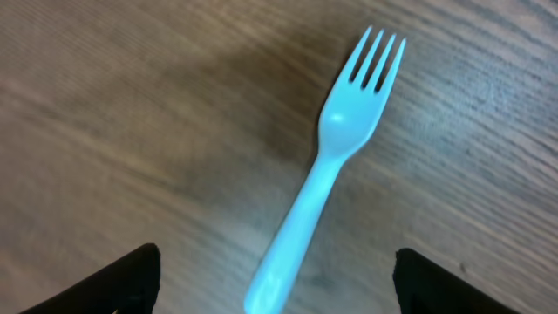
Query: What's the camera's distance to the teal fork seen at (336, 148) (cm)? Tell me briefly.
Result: The camera sees the teal fork seen at (336, 148) at a depth of 13.0 cm.
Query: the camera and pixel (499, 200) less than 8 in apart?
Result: yes
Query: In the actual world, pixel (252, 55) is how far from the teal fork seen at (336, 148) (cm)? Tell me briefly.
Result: distance from pixel (252, 55) to the teal fork seen at (336, 148) is roughly 6.2 cm
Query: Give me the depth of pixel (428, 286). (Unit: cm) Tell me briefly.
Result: Pixel (428, 286) is at a depth of 7.5 cm.
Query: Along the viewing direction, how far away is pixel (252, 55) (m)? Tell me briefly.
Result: Pixel (252, 55) sits 0.141 m from the camera.
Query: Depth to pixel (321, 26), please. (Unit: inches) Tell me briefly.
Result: From the lens, pixel (321, 26) is about 5.2 in away.
